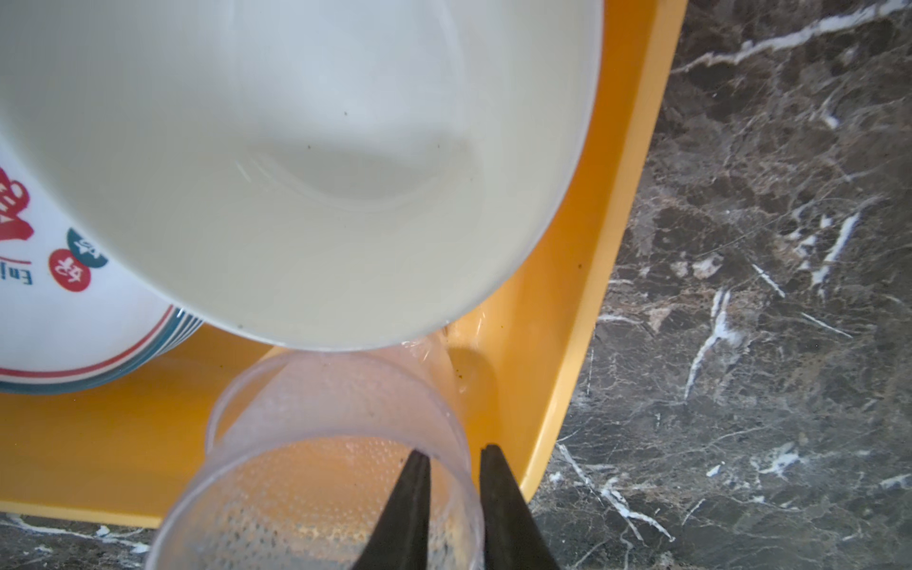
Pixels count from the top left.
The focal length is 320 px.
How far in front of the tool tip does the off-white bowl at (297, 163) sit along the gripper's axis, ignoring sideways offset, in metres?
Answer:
roughly 0.050 metres
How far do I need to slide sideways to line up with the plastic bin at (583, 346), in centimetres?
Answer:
right by 4.6 centimetres
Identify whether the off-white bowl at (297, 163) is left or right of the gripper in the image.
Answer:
left
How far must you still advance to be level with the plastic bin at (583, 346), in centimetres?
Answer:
roughly 2.9 centimetres
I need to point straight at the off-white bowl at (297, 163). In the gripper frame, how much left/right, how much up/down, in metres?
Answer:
left by 0.051 metres and up by 0.073 metres
